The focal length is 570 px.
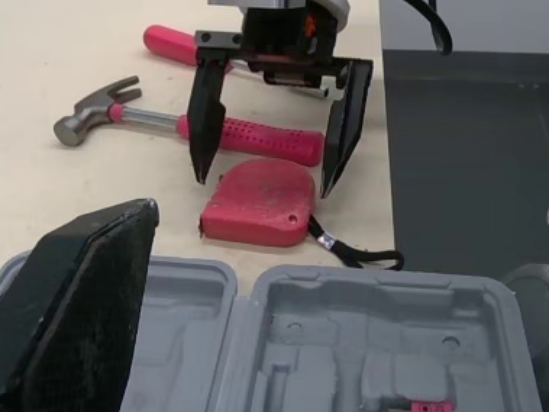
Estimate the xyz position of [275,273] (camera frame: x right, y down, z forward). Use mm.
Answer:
(1, 32, 271)

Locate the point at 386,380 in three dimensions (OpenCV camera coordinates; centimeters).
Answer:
(4.5, 7.0, 23.2)

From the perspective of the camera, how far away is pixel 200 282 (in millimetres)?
277

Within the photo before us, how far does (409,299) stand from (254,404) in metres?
0.083

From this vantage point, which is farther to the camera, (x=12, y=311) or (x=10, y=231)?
(x=10, y=231)

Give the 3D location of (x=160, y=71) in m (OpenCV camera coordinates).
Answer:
(-0.091, -0.108, 0.457)

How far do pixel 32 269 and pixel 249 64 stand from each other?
26.9 centimetres

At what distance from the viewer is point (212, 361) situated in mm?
242

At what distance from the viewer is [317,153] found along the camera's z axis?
1.168ft

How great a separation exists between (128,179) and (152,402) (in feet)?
0.534

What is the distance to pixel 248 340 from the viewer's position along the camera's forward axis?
0.247 metres

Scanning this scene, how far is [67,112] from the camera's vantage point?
1.399ft

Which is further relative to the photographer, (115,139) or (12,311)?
(115,139)

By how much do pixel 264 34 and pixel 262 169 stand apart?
84 mm

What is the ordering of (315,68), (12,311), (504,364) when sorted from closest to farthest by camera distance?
(12,311) → (504,364) → (315,68)

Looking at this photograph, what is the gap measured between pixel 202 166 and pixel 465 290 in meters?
0.157

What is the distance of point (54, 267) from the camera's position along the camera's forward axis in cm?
7.1

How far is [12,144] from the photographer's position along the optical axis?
1.324 feet

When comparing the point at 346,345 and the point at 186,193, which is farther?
the point at 186,193

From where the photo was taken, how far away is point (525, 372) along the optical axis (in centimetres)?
22.5

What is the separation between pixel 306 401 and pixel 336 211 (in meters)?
0.128

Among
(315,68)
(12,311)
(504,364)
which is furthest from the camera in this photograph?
(315,68)

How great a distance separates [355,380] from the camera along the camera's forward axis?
241mm
